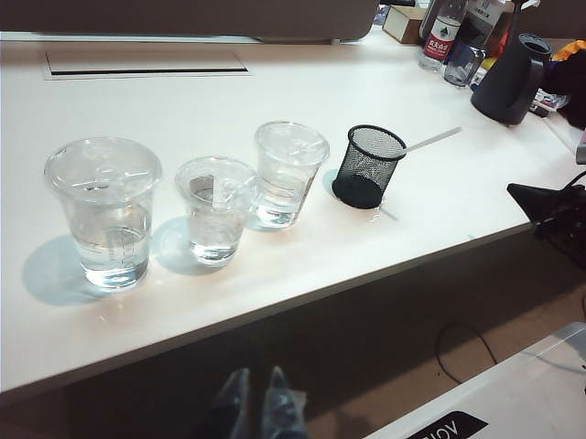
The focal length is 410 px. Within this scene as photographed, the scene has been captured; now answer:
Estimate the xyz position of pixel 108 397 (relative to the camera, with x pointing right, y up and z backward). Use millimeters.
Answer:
(-489, -451, -1063)

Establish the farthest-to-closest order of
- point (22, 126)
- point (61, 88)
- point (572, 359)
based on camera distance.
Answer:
point (61, 88) → point (22, 126) → point (572, 359)

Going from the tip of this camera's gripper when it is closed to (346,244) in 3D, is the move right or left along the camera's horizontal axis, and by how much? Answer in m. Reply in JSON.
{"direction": "right", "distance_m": 0.074}

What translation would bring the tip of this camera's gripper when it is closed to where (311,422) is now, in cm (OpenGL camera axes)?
(3.9, -50.7, -103.2)

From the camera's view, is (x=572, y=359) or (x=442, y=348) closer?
(x=572, y=359)

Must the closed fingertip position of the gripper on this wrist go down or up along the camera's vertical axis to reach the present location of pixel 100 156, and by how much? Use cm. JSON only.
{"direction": "up", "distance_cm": 9.6}

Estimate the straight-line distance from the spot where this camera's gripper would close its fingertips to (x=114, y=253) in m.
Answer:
0.355

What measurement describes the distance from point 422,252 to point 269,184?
25.2 centimetres

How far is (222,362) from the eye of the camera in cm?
119.3

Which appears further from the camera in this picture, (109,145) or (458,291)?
(458,291)

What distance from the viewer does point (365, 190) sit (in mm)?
632

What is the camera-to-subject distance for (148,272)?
1.578 feet

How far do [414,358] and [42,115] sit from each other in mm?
1199

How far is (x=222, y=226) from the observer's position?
451mm

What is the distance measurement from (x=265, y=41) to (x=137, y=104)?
45.2 centimetres

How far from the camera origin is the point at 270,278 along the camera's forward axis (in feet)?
1.685

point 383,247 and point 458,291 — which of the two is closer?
point 383,247

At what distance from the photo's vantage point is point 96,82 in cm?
74.3

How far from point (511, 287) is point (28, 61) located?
1.732m

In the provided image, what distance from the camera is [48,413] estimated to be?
3.304 ft

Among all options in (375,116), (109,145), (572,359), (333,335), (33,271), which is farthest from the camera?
(333,335)

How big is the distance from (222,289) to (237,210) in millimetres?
107

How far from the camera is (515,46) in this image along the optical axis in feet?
3.084

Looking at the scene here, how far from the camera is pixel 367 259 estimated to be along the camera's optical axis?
0.576 meters

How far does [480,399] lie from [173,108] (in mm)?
640

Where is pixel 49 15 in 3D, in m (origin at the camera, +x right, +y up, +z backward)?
(-0.470, 0.385, -0.778)

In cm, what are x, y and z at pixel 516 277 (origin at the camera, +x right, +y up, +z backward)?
(90.0, -23.8, -174.2)
